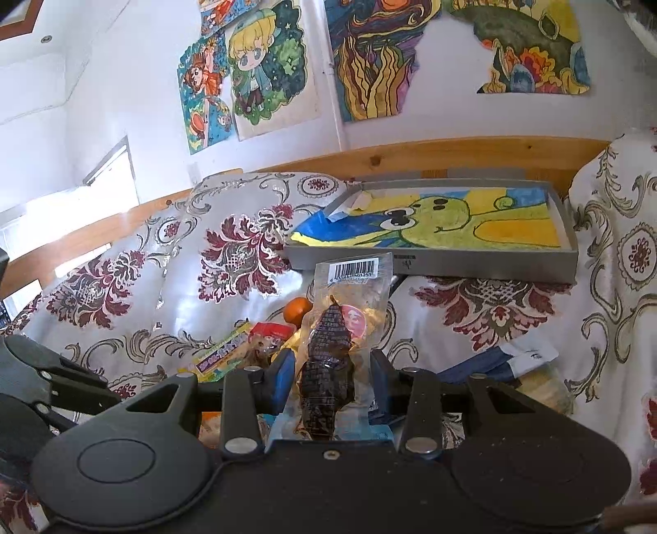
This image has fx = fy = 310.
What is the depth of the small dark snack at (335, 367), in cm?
14.3
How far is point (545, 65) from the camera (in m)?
0.35
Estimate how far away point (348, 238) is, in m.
0.45
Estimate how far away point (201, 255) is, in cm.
42.2
